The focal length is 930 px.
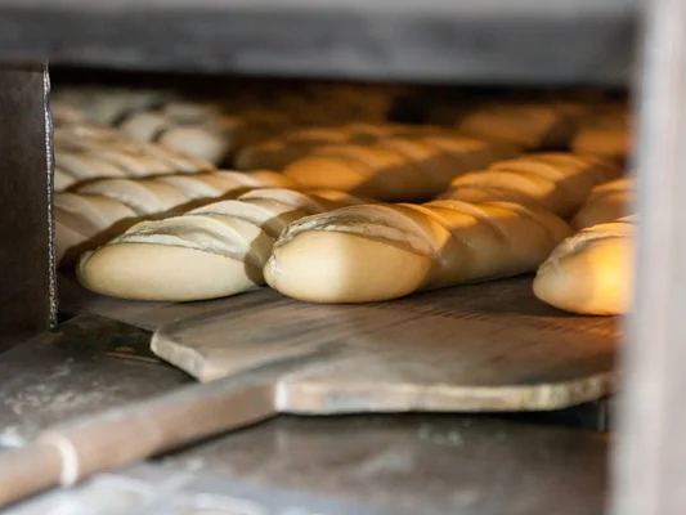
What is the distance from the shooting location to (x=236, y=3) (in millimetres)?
794

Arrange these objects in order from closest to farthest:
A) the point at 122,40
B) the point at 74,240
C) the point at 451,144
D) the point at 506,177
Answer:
the point at 122,40 < the point at 74,240 < the point at 506,177 < the point at 451,144

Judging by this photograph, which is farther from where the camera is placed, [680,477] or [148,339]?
[148,339]

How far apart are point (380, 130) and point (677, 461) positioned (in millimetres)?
2782

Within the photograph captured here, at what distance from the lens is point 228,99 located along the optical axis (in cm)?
421

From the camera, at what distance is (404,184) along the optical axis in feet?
9.39

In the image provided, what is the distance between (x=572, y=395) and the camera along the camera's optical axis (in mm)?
1342

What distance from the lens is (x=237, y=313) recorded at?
66.9 inches

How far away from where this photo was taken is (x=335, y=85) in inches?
175

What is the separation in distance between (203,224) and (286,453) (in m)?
0.82

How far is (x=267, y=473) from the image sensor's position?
1.16m

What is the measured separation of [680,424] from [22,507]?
0.73m

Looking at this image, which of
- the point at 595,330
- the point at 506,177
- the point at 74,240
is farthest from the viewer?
the point at 506,177

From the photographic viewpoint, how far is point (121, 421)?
108 centimetres

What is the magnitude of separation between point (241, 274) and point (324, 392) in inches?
24.0

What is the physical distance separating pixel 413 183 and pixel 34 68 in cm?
151

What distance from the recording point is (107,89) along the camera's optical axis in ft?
13.7

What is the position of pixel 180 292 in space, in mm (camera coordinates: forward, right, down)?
(1851, -321, 70)

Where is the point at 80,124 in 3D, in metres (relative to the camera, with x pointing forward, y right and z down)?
(3.41, -0.96, -0.49)

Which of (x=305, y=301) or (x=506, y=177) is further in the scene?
(x=506, y=177)

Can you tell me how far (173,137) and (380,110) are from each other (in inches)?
42.3

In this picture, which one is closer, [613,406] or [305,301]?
[613,406]

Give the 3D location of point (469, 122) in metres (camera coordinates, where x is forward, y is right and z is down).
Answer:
(3.73, 0.50, -0.54)
